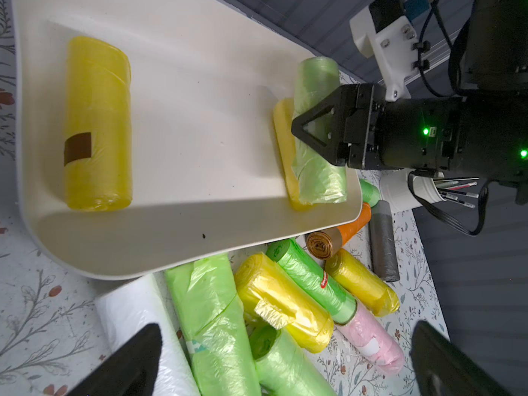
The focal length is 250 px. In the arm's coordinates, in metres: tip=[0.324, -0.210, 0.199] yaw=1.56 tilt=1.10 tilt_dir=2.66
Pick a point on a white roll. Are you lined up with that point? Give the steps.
White roll: pixel (133, 307)
Where the gripper would land, going straight down: (143, 328)
Error right in the picture ≈ -0.022 m
Error up in the picture ≈ 0.014 m
Picture right, in the arm's axes = (cos(yaw), sin(yaw)) = (cos(1.56), sin(1.56)) = (0.011, 1.000)
Picture up, in the arm's axes = (-sin(yaw), cos(yaw)) = (-1.000, 0.011)
Move = error right × picture right + error up × picture up = -0.022 × (0.011, 1.000) + 0.014 × (-1.000, 0.011) = (-0.014, -0.022) m
Goal = tip + move = (0.324, -0.210) + (-0.014, -0.022) = (0.310, -0.232) m
Distance to move = √((-0.014)² + (-0.022)²) = 0.026 m
Lined up (within 0.02 m)? 0.026 ≥ 0.02, so no
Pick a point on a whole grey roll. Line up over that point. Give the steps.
Whole grey roll: pixel (383, 253)
Where the gripper would land, going straight down: (143, 328)
Error right in the picture ≈ 0.379 m
Error up in the picture ≈ 0.110 m
Picture right, in the arm's axes = (cos(yaw), sin(yaw)) = (cos(1.56), sin(1.56)) = (0.011, 1.000)
Picture up, in the arm's axes = (-sin(yaw), cos(yaw)) = (-1.000, 0.011)
Move = error right × picture right + error up × picture up = 0.379 × (0.011, 1.000) + 0.110 × (-1.000, 0.011) = (-0.106, 0.380) m
Goal = tip + move = (0.324, -0.210) + (-0.106, 0.380) = (0.218, 0.170) m
Distance to move = √((-0.106)² + 0.380²) = 0.395 m
Lined up before moving (within 0.02 m)? 0.395 ≥ 0.02, so no
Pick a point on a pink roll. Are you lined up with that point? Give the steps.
Pink roll: pixel (363, 330)
Where the gripper would land, going straight down: (143, 328)
Error right in the picture ≈ 0.268 m
Error up in the picture ≈ -0.006 m
Picture right, in the arm's axes = (cos(yaw), sin(yaw)) = (cos(1.56), sin(1.56)) = (0.011, 1.000)
Picture up, in the arm's axes = (-sin(yaw), cos(yaw)) = (-1.000, 0.011)
Move = error right × picture right + error up × picture up = 0.268 × (0.011, 1.000) + (-0.006) × (-1.000, 0.011) = (0.009, 0.268) m
Goal = tip + move = (0.324, -0.210) + (0.009, 0.268) = (0.333, 0.058) m
Distance to move = √(0.009² + 0.268²) = 0.268 m
Lined up (within 0.02 m)? 0.268 ≥ 0.02, so no
